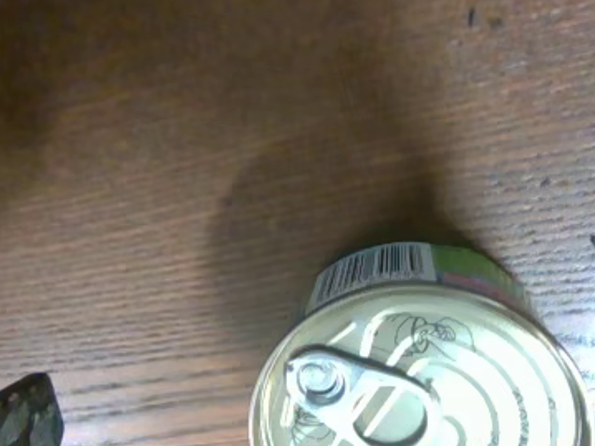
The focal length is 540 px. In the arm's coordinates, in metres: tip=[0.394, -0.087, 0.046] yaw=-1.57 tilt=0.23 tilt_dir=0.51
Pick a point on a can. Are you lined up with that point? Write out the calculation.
Can: pixel (416, 405)
Going straight down, the gripper lands at: (345, 340)
Offset right in the picture ≈ 0.016 m
Offset up in the picture ≈ -0.015 m
Picture right, in the arm's axes = (cos(yaw), sin(yaw)) = (cos(-1.57), sin(-1.57)) = (0.001, -1.000)
Picture up, in the arm's axes = (-sin(yaw), cos(yaw)) = (1.000, 0.001)
Move = offset right × picture right + offset up × picture up = 0.016 × (0.001, -1.000) + (-0.015) × (1.000, 0.001) = (-0.015, -0.016) m
Goal = tip + move = (0.394, -0.087) + (-0.015, -0.016) = (0.379, -0.103) m
Distance to move = √((-0.015)² + (-0.016)²) = 0.022 m
Lined up (within 0.02 m)? 0.022 ≥ 0.02, so no
